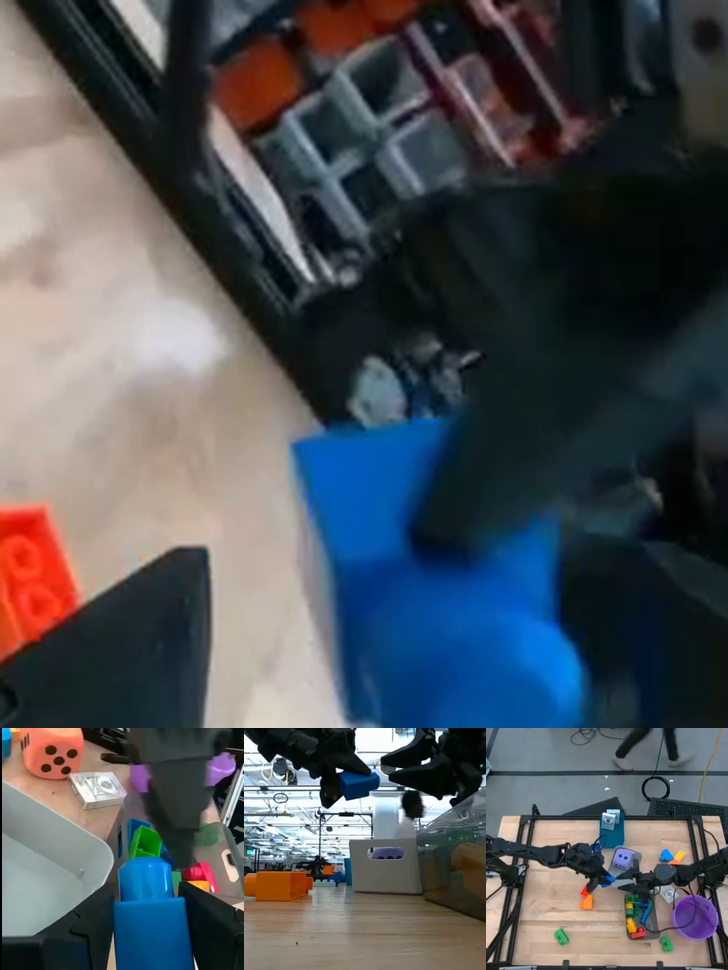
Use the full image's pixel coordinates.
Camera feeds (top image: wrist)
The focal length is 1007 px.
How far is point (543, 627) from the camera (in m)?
0.125
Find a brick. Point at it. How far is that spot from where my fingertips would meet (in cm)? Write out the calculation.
Where the fingertips would meet: pixel (415, 582), depth ≈ 10.9 cm
Brick: pixel (429, 608), depth ≈ 12.7 cm
Forward = object depth − fingertip depth = 12.7 − 10.9 = 1.8 cm
Right of the fingertips ≈ 0.3 cm
Down from the fingertips ≈ 0.6 cm
Straight-line distance = √(forward² + right² + down²) = √(1.8² + 0.3² + 0.6²) = 1.9 cm
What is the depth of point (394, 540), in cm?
13.6
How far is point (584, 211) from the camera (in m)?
0.172
